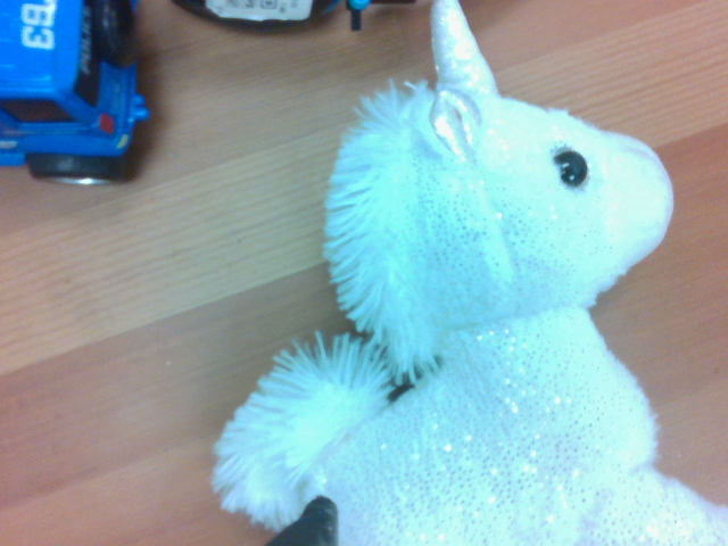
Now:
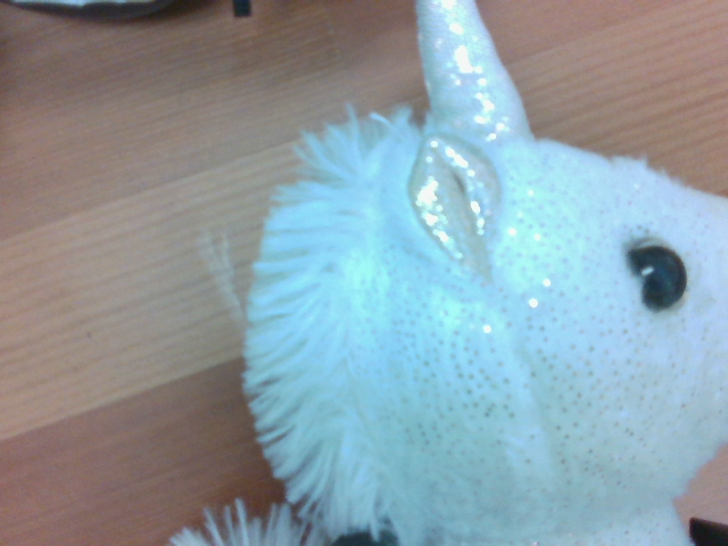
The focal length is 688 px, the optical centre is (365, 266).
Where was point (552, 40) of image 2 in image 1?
[543, 50]
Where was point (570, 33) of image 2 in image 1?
[555, 46]
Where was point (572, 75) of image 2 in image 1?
[557, 73]
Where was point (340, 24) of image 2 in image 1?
[407, 38]
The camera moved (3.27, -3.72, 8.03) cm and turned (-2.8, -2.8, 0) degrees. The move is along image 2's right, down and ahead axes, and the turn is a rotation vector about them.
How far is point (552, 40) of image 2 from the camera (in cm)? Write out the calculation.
Same point in image 1: (543, 50)
Lens distortion: small
Without the rotation = (543, 50) rotated by (2.8, 2.8, 0) degrees = (583, 9)
Shift in x = 583 - 552 = 31 px
Pixels from centre = 583 - 365 = 218 px
Depth = (focal length · move right - pixels from centre · move ahead) / shift = (688 · 3.27 - 218 · 8.03) / 31 = (2249.76 - 1750.54) / 31 = 499.22 / 31 = 16.1 cm
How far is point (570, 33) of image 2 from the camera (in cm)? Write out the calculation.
Same point in image 1: (555, 46)
Lens distortion: small
Without the rotation = (555, 46) rotated by (2.8, 2.8, 0) degrees = (595, 5)
Shift in y = 5 - 33 = -28 px
Pixels from centre = 5 - 266 = -261 px
Depth = (focal length · move down - pixels from centre · move ahead) / shift = (688 · (-3.72) - (-261) · 8.03) / (-28) = (-2559.36 - (-2095.83)) / (-28) = -463.53 / (-28) = 16.6 cm
